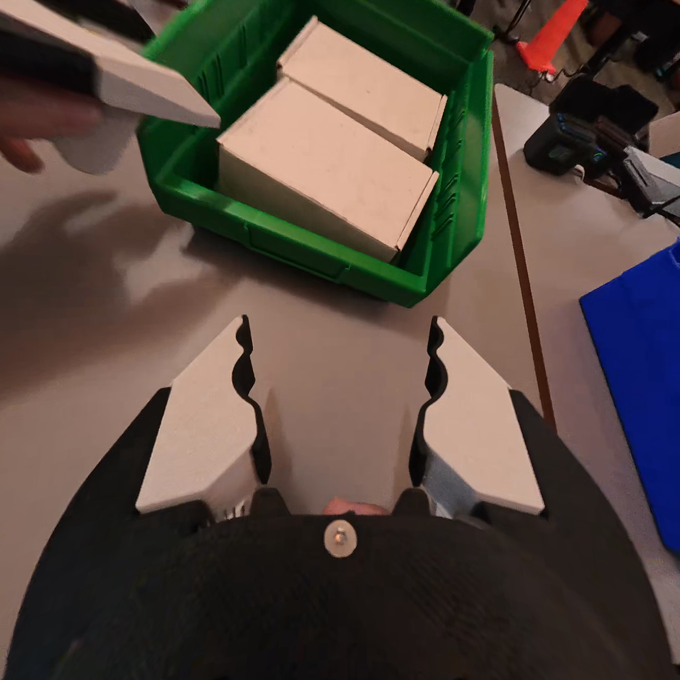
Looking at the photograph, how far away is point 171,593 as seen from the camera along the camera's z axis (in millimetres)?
43

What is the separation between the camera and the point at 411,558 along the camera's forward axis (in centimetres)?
4.7

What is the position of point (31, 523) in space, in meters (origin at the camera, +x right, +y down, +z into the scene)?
(-0.164, 0.098, 0.152)

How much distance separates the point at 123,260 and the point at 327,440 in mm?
202

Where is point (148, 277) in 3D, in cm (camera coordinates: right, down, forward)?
(-14.3, -4.7, 21.3)

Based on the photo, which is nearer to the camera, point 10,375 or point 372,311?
point 10,375

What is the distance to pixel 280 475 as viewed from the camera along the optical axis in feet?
0.64

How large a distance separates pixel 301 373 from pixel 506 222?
332mm

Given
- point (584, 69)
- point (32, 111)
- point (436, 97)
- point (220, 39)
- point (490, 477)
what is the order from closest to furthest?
1. point (490, 477)
2. point (32, 111)
3. point (220, 39)
4. point (436, 97)
5. point (584, 69)

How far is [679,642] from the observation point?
0.23 m

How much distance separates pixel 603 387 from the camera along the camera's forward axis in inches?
12.48

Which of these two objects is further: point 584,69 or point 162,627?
point 584,69

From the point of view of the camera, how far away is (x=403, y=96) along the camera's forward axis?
0.938 ft

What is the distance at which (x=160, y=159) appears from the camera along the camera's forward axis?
17.8 cm

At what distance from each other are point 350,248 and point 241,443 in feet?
0.57

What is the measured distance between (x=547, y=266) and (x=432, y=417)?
38.8 cm

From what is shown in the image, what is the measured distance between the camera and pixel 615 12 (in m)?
1.17

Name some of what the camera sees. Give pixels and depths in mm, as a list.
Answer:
- bin (294, 254): 212 mm
- tabletop (331, 368): 230 mm
